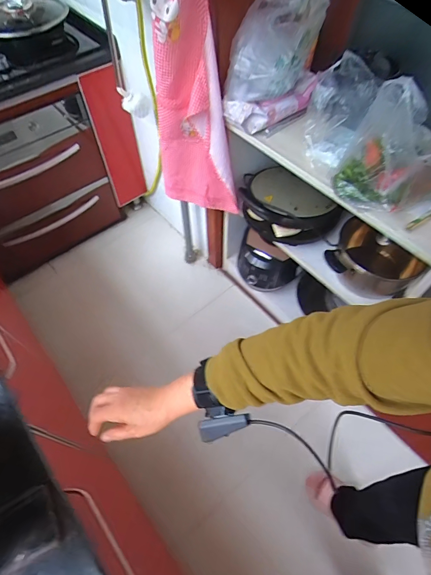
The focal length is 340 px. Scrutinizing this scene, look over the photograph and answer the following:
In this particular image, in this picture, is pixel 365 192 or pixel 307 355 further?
pixel 365 192

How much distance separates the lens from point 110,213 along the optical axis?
61.51 inches

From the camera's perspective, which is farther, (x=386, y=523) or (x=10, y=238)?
(x=10, y=238)

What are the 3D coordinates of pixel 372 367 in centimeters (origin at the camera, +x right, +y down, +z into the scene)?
(14.4, 7.3, 31.1)

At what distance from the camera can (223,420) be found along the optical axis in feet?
1.52

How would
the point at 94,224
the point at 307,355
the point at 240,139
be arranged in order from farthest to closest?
1. the point at 94,224
2. the point at 240,139
3. the point at 307,355

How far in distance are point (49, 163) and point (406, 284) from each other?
1.36 m

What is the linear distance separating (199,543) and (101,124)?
1.58 metres

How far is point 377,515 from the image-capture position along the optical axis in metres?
0.82

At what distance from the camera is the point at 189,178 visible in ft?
3.44

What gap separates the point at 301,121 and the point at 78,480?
46.80 inches

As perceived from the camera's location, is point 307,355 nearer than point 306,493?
Yes

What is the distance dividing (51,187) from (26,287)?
45.0 centimetres

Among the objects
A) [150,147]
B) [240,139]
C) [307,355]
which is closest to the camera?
[307,355]

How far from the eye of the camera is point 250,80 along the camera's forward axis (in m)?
0.81

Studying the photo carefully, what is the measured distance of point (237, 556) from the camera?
1014 mm

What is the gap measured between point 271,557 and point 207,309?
2.779 ft

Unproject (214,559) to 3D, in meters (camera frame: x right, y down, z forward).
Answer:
(-0.004, 0.801, 0.999)

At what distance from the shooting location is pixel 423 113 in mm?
752

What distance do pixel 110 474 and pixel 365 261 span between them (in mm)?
1052

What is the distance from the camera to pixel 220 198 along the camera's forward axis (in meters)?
1.09

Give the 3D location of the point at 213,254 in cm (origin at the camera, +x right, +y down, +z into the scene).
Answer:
(-0.9, -14.0, 145.3)

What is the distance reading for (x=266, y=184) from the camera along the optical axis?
1037 millimetres
